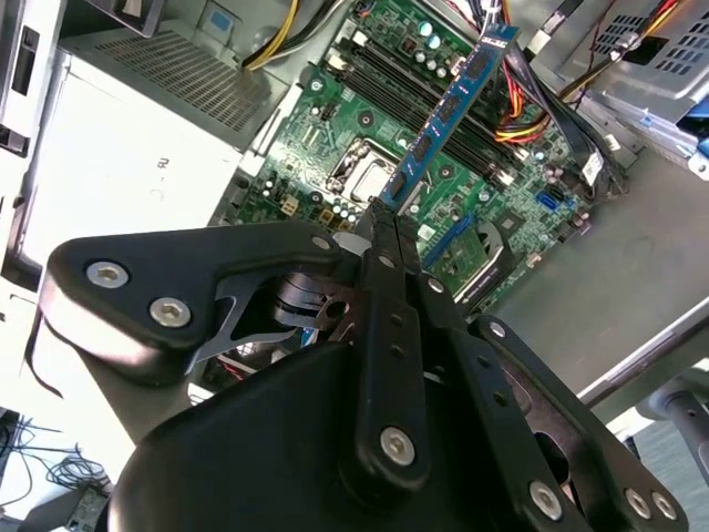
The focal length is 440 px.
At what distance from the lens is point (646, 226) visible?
0.306m

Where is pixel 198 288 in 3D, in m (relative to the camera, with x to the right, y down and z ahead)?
(-0.028, 0.005, 0.079)

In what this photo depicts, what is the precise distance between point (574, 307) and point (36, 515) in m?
2.490

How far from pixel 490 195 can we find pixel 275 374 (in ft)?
1.030

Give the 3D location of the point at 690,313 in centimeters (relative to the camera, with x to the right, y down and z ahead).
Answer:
(18.2, 2.7, 23.3)

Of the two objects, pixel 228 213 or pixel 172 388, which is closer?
pixel 172 388

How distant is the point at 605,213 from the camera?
13.51 inches

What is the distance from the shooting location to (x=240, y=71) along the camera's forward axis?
28.7cm

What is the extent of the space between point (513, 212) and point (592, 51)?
0.127 meters

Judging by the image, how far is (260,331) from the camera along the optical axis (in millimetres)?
112

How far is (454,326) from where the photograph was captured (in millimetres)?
109

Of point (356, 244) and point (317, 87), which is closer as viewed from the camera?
point (356, 244)

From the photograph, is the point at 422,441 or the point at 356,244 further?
the point at 356,244

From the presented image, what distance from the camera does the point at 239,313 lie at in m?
0.100

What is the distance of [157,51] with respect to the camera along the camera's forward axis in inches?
9.04

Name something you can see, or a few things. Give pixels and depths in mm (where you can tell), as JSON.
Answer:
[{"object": "ram", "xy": [449, 105]}, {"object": "motherboard", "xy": [332, 122], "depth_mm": 327}]

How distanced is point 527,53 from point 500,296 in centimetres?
21.7

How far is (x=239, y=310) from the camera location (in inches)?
3.92
